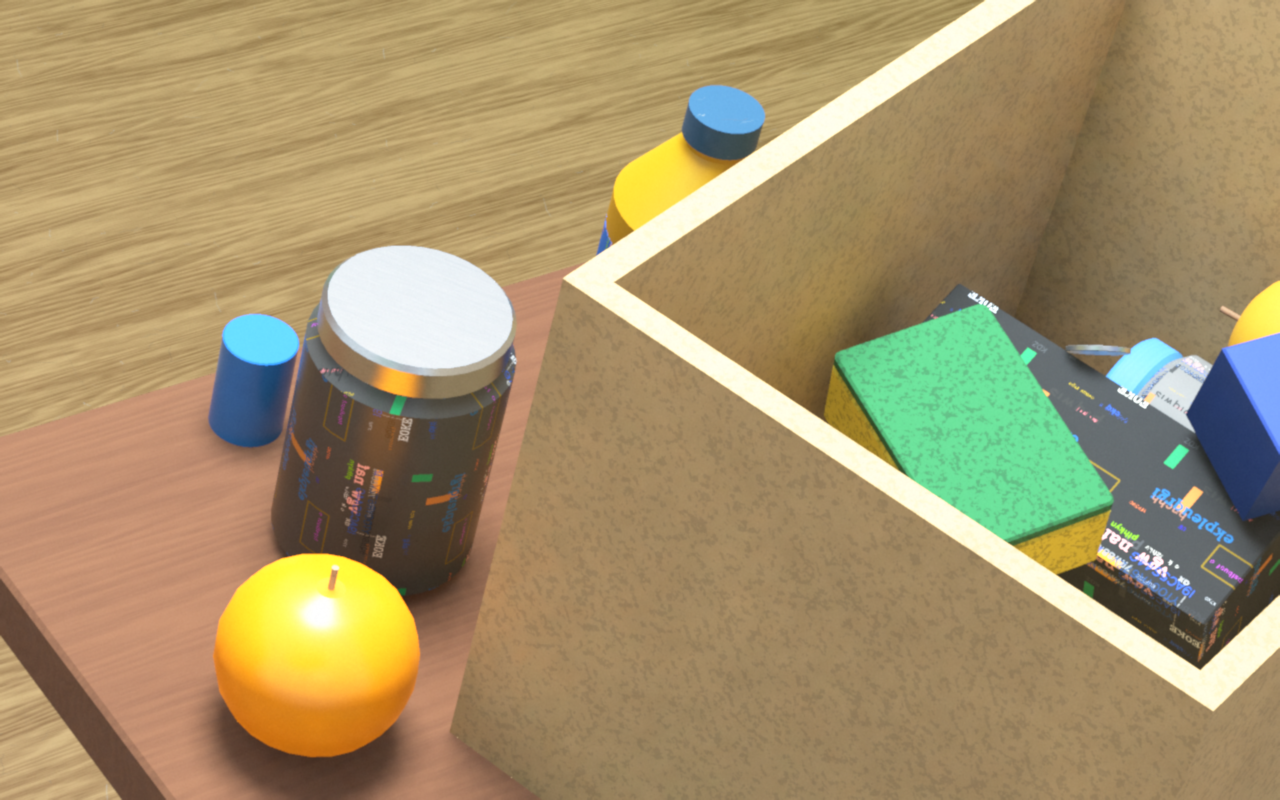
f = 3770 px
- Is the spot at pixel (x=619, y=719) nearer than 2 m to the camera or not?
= Yes
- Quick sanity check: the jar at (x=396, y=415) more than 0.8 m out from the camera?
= Yes
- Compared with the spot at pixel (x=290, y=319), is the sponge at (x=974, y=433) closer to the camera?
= Yes
